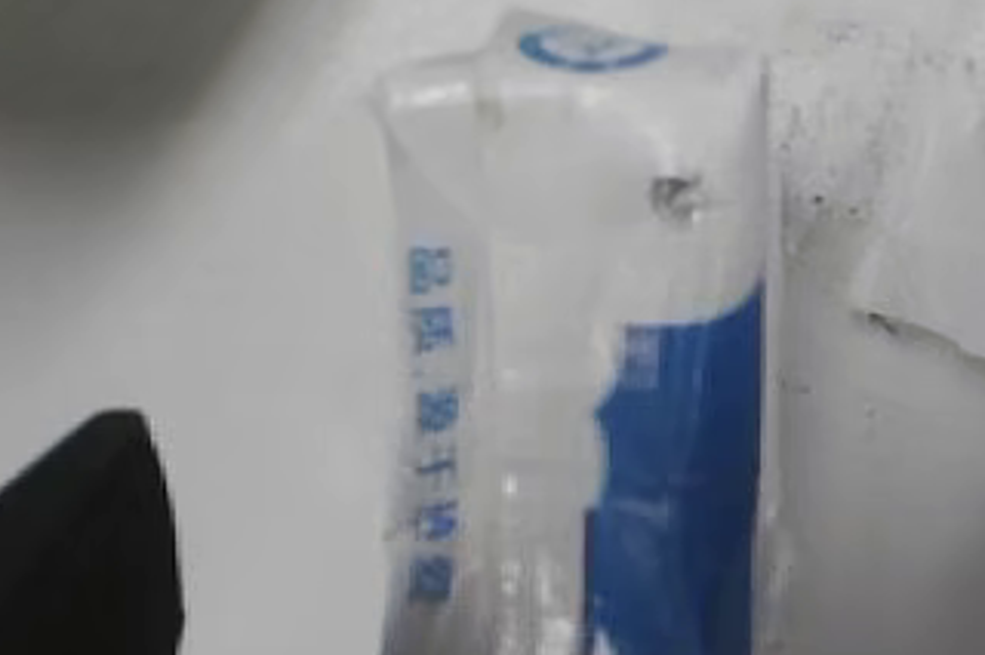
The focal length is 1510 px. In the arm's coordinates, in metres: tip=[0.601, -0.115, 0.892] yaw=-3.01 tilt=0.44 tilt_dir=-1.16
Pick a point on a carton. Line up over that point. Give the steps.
Carton: pixel (574, 518)
Going straight down, the gripper lands at: (619, 512)
Offset right in the picture ~ -0.003 m
Offset up in the picture ~ -0.001 m
Picture right, in the arm's axes = (cos(yaw), sin(yaw)) = (cos(-3.01), sin(-3.01)) = (-0.991, -0.131)
Picture up, in the arm's axes = (-sin(yaw), cos(yaw)) = (0.131, -0.991)
Move = offset right * picture right + offset up * picture up = -0.003 * (-0.991, -0.131) + (-0.001) * (0.131, -0.991) = (0.003, 0.001) m
Target = tip + move = (0.601, -0.115) + (0.003, 0.001) = (0.604, -0.114) m
Distance to move = sqrt(0.003**2 + 0.001**2) = 0.003 m
Lined up before the move (within 0.02 m)? 0.003 < 0.02, so yes
